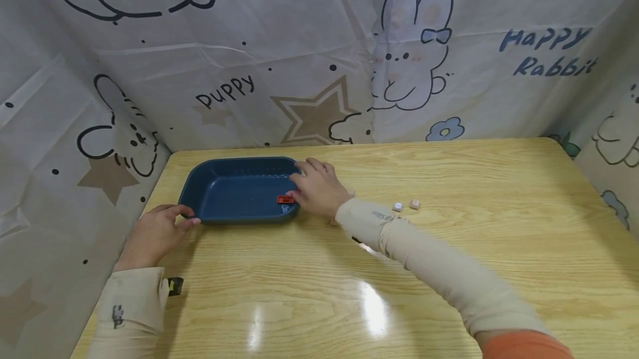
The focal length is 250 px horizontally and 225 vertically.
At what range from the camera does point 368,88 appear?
1.698 feet

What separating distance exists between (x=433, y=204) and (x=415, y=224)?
7.0cm

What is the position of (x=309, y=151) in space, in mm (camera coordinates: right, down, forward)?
(-41, -83, 649)

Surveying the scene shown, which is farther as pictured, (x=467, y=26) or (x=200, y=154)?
(x=200, y=154)

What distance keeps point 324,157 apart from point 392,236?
0.359 metres

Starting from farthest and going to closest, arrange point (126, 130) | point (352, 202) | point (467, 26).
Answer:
point (126, 130), point (467, 26), point (352, 202)

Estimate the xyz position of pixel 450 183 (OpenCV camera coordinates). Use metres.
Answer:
(0.288, 0.010, 0.570)

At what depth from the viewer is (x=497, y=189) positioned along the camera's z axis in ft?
1.818

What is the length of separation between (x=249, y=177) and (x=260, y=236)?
0.186 metres

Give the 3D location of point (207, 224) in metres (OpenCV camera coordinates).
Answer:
(-0.251, 0.105, 0.529)

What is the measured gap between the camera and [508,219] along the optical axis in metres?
0.508

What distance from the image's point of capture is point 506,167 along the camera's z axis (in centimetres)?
58.7

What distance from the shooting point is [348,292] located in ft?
1.442

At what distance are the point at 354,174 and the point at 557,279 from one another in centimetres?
42.9

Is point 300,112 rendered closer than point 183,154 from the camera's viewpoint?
Yes

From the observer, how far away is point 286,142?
645mm

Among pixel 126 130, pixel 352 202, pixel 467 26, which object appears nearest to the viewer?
pixel 352 202

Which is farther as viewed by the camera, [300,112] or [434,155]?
[434,155]

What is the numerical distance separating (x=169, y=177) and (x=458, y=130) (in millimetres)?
738

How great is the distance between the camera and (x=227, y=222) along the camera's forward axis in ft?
1.735

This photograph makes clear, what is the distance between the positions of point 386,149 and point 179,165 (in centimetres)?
53.3

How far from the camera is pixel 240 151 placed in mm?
638

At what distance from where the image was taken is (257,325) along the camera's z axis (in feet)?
1.357
